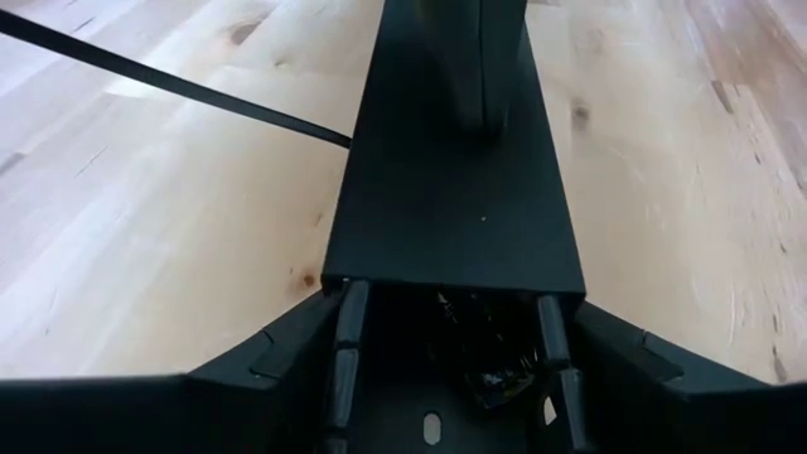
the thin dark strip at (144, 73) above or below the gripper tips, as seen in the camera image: above
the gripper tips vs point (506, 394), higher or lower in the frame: higher
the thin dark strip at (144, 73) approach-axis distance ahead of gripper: 0.117 metres
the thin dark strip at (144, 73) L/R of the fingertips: left
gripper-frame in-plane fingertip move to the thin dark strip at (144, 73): 0.140 metres to the left and 0.060 metres up
